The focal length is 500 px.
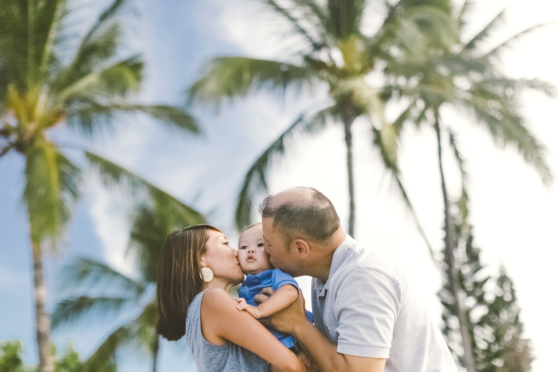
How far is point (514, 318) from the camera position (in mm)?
27216

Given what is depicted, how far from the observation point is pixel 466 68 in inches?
437

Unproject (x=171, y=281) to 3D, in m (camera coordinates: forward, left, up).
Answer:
(2.92, 0.62, -0.56)

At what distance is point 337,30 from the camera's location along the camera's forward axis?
12065 mm

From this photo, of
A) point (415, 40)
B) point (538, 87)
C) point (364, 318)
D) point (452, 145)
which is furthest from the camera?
point (452, 145)

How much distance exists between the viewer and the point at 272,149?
38.6 ft

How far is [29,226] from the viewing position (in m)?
10.8

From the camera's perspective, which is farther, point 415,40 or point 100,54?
point 100,54

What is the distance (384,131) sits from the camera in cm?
1072

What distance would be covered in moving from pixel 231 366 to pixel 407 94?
10697 mm

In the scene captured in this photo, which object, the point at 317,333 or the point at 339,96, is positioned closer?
the point at 317,333

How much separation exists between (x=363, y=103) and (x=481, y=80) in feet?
13.7

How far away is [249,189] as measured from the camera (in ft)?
38.2

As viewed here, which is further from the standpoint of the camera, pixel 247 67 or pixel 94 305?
pixel 94 305

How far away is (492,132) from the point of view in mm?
12216

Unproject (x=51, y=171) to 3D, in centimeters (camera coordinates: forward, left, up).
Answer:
(1082, 491, 31)

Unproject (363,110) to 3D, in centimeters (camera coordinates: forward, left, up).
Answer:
(1204, -202, 181)

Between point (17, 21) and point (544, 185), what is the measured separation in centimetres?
1276

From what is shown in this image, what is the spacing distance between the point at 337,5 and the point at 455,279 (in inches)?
391

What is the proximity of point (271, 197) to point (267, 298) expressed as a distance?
59cm

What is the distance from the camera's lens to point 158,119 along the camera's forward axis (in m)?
12.8

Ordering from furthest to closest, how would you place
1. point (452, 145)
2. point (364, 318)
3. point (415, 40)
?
point (452, 145) > point (415, 40) > point (364, 318)

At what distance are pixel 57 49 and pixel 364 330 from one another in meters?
12.3
